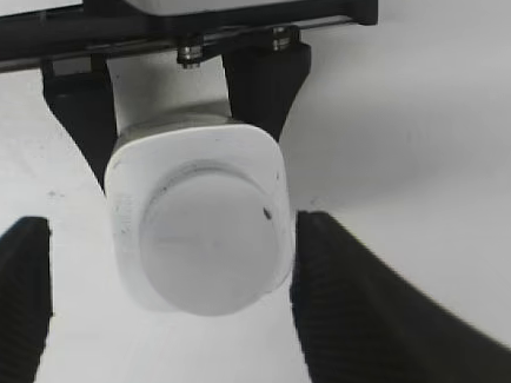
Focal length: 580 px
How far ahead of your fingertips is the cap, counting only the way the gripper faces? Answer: 23 mm from the fingertips.
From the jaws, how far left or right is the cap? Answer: My estimate is 8 mm to the right.
